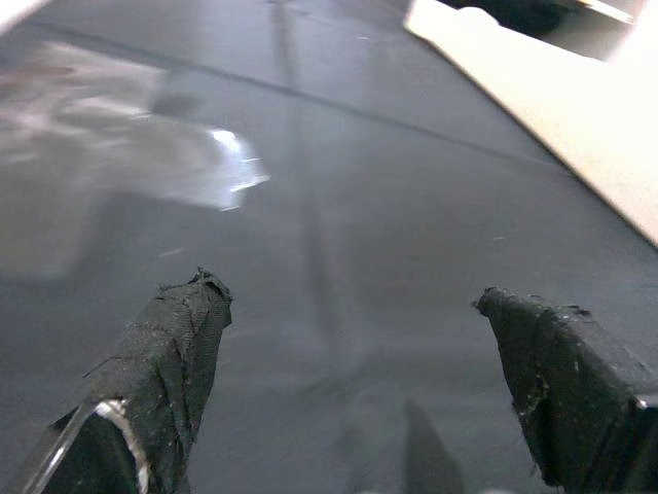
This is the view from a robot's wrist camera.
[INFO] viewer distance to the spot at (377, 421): 5.2 inches
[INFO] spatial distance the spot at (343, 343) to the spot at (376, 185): 4.3 inches
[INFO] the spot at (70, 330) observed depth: 4.8 inches
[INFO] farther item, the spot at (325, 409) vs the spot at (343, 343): The spot at (343, 343)
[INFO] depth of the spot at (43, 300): 4.9 inches
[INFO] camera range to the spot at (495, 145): 12.7 inches
